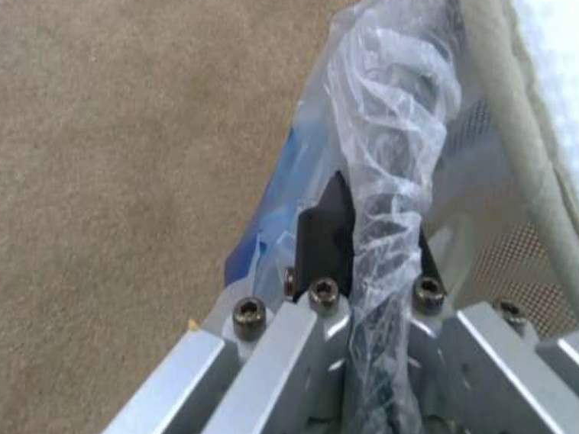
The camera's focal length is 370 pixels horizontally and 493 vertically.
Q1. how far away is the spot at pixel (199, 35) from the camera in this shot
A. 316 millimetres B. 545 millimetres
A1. B.

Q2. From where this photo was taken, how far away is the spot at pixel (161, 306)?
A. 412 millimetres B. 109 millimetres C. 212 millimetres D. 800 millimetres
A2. A.

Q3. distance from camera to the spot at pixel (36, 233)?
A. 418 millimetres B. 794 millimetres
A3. A.

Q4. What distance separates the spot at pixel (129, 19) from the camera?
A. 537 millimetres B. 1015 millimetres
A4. A.

